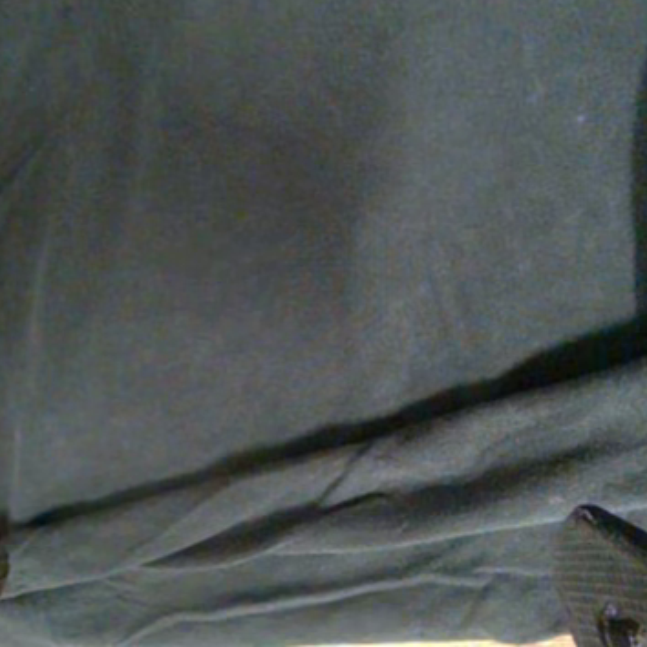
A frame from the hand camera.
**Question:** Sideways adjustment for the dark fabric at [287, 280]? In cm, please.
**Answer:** right by 0.2 centimetres

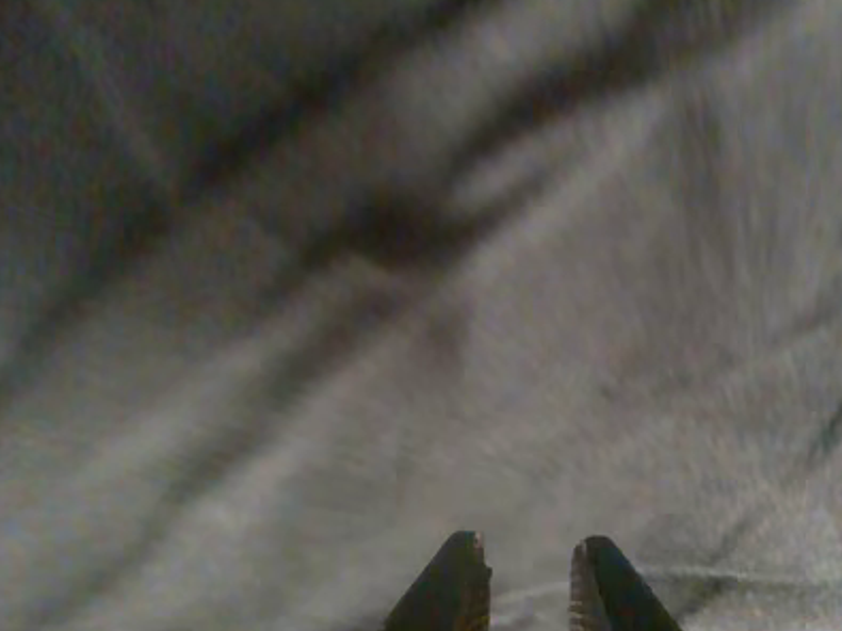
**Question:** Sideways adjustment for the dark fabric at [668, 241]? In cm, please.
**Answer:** right by 2.5 centimetres

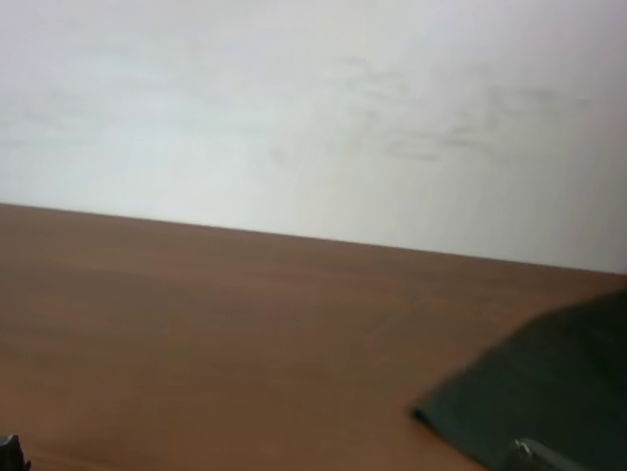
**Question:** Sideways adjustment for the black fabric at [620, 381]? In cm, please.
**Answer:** right by 28.2 centimetres

